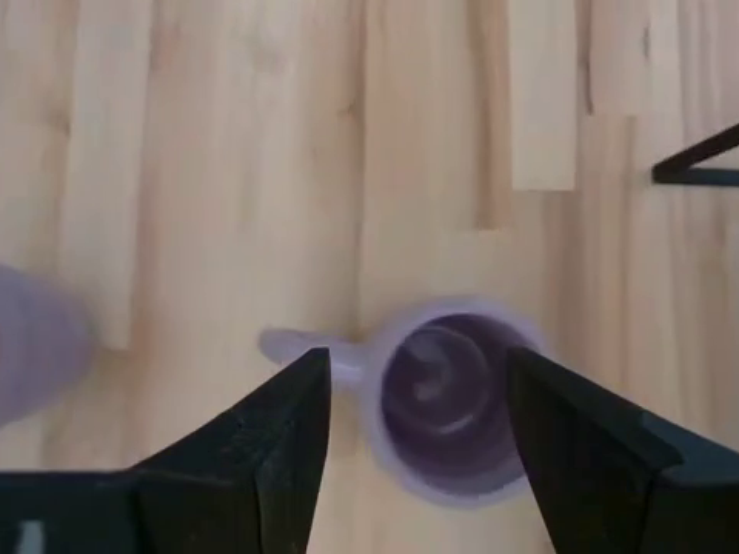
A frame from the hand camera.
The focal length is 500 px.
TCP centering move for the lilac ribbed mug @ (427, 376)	1.8 centimeters to the right, then 9.5 centimeters down
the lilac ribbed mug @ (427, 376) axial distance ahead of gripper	15.0 centimeters
